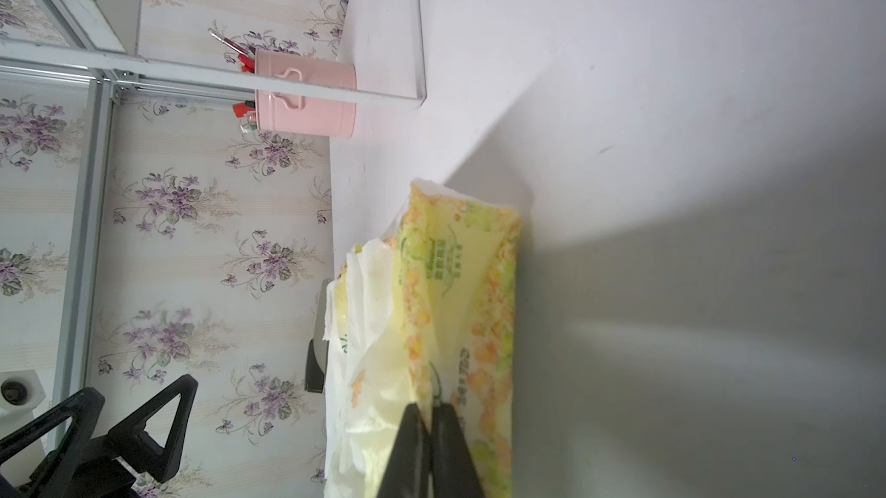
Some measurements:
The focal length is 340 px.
Pointing the fingers straight at the pink cup at (287, 113) calls for a shift of 6.7in to the left and 0.5in up.
